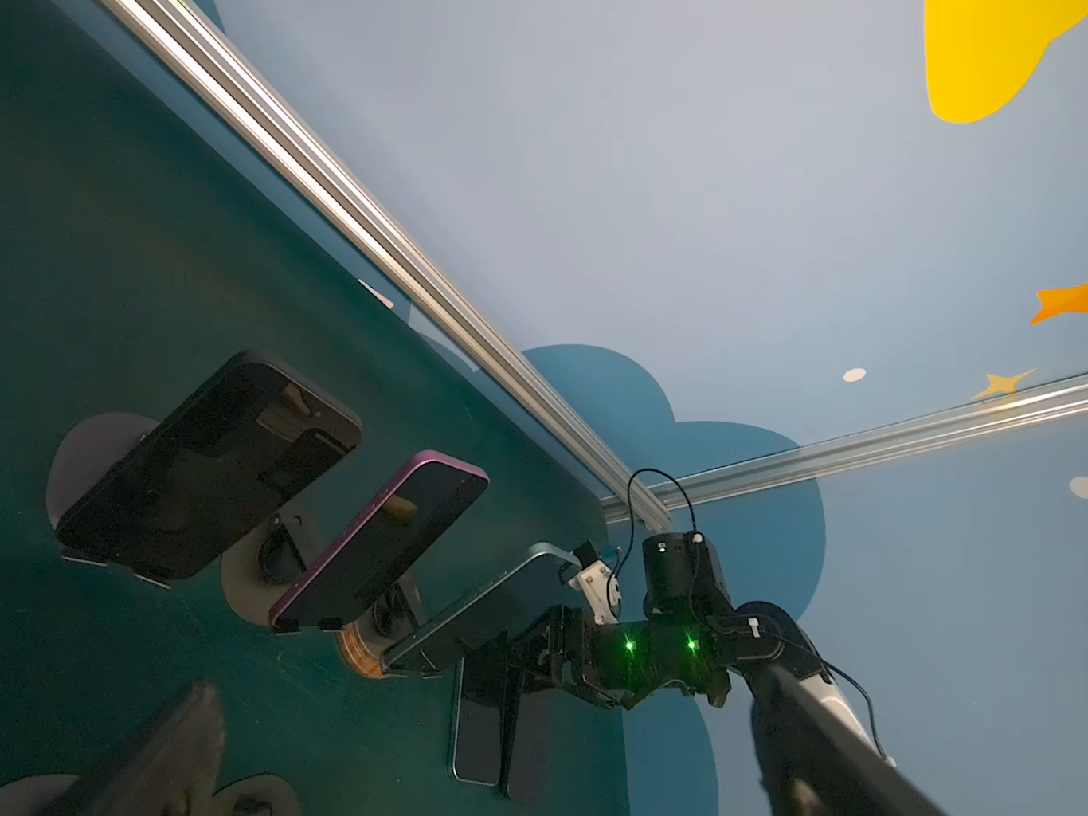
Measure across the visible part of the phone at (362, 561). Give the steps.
Real span ≈ 14.9 cm
Endpoints: (295, 631), (459, 461)
Span in pixels = √((459 − 295)² + (631 − 461)²) = 236 px
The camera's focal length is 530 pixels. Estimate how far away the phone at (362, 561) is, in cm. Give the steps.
Depth = focal length × real span ÷ span in pixels = 530 × 14.9 ÷ 236 = 33.5 cm
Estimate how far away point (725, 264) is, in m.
0.535
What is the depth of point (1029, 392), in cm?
66.8
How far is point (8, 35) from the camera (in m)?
0.336
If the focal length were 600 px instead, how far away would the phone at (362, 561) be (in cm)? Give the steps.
Depth = focal length × real span ÷ span in pixels = 600 × 14.9 ÷ 236 = 37.9 cm
